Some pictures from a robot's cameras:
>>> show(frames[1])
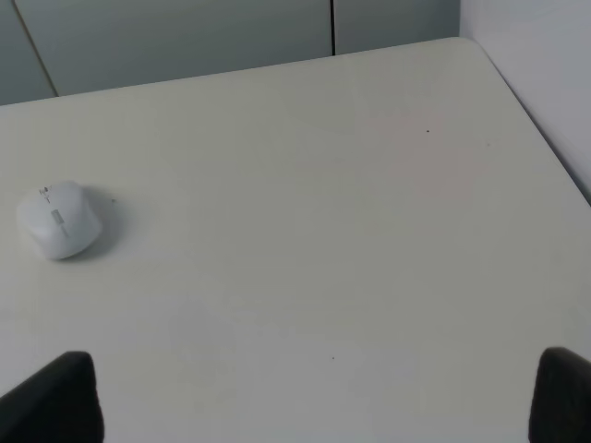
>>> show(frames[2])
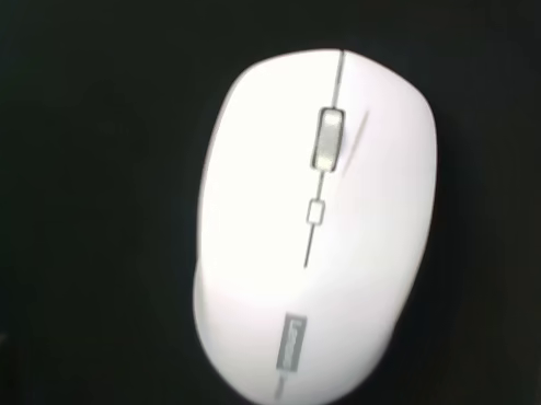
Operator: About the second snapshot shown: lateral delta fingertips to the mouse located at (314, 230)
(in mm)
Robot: 10 mm right
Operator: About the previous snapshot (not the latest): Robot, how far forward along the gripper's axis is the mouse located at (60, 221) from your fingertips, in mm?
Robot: roughly 341 mm
